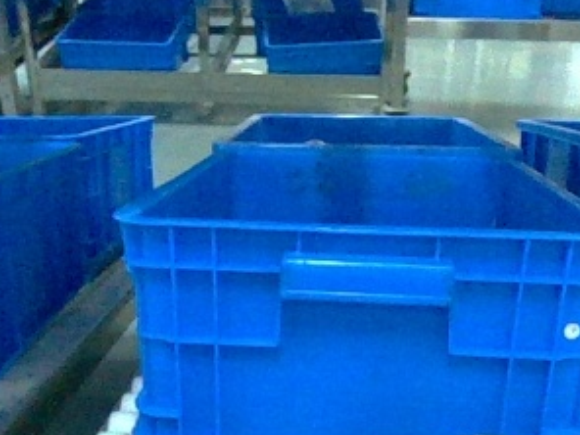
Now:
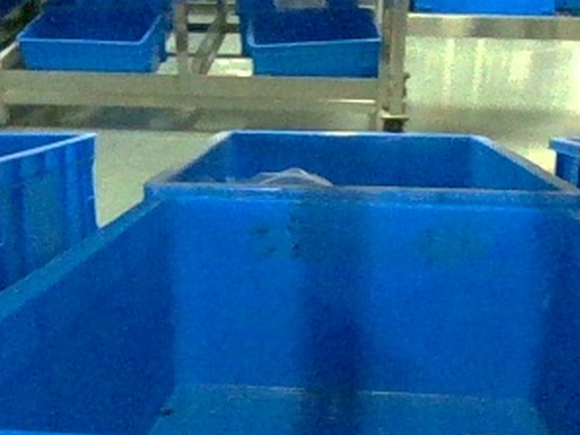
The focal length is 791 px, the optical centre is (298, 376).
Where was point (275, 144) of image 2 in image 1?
[297, 124]
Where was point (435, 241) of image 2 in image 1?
[416, 181]
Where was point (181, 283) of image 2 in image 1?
[239, 211]
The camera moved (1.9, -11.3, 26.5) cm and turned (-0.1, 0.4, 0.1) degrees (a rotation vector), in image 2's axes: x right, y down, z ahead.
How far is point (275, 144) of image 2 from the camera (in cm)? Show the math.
Match in image 1: (297, 124)
Lens distortion: small
Corrected for the turn = (297, 124) rotated by (0.1, -0.4, -0.1) degrees = (291, 122)
Shift in y = 122 - 144 = -22 px
Pixels from centre = 122 - 376 = -254 px
Depth = (focal length × move down - pixels from centre × move ahead) / shift = (791 × (-11.3) - (-254) × 26.5) / (-22) = (-8938.3 - (-6731)) / (-22) = -2207.3 / (-22) = 100.3 cm
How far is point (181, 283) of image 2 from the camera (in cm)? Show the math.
Match in image 1: (239, 211)
Lens distortion: small
Corrected for the turn = (239, 211) rotated by (0.1, -0.4, -0.1) degrees = (233, 210)
Shift in y = 210 - 283 = -73 px
Pixels from centre = 210 - 376 = -166 px
Depth = (focal length × move down - pixels from centre × move ahead) / shift = (791 × (-11.3) - (-166) × 26.5) / (-73) = (-8938.3 - (-4399)) / (-73) = -4539.3 / (-73) = 62.2 cm
